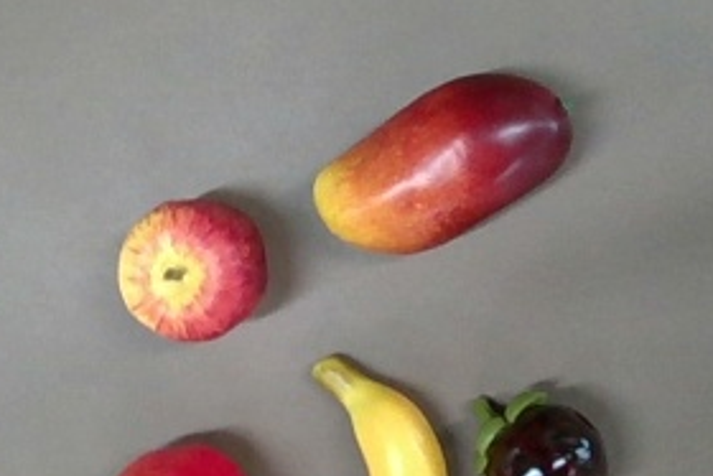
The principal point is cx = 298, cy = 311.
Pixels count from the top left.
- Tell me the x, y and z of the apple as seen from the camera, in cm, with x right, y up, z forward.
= (-5.0, 2.0, 46.3)
